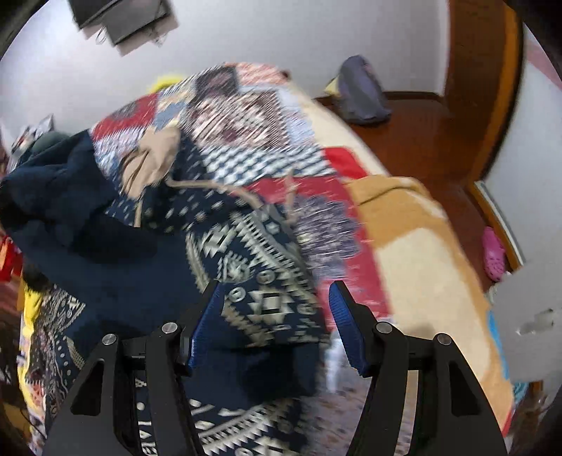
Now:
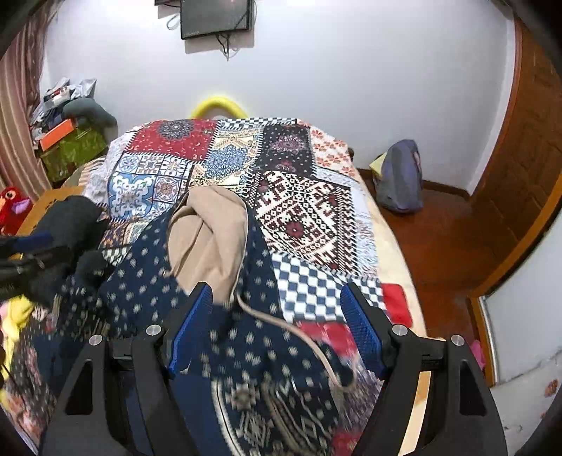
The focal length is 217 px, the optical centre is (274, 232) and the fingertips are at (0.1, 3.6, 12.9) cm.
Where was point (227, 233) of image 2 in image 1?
[160, 146]
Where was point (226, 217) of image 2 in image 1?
[160, 138]
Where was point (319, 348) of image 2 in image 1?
[248, 196]
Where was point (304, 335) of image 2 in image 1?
[227, 190]
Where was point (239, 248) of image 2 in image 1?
[171, 151]
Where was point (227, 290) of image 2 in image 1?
[159, 178]
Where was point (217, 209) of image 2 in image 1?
[154, 138]
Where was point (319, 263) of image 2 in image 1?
[253, 148]
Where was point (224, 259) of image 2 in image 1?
[157, 161]
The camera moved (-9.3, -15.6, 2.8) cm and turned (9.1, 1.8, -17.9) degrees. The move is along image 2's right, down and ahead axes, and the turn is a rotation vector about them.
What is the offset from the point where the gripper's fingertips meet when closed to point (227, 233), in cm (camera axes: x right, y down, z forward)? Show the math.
Same point in image 1: (160, 146)
Lens distortion: too large to triangulate
Depth by eye ≈ 30.8 cm
Right of the camera = (x - centre x) * depth / focal length = (227 - 274) * 30.8 / 217 = -6.7 cm
Down from the camera = (y - centre y) * depth / focal length = (233 - 232) * 30.8 / 217 = 0.1 cm
From the fingertips = (right, down, depth) - fingertips = (-6.7, 0.1, 30.8) - (0.1, 3.6, 12.9) = (-6.8, -3.5, 17.9) cm
Between the fingers? no
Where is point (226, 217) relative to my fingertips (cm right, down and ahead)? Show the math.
Same point in image 1: (160, 138)
Lens distortion: too large to triangulate
Depth by eye ≈ 33.1 cm
Right of the camera = (x - centre x) * depth / focal length = (226 - 274) * 33.1 / 217 = -7.3 cm
Down from the camera = (y - centre y) * depth / focal length = (217 - 232) * 33.1 / 217 = -2.3 cm
From the fingertips = (right, down, depth) - fingertips = (-7.3, -2.3, 33.1) - (0.1, 3.6, 12.9) = (-7.4, -5.9, 20.2) cm
Between the fingers? no
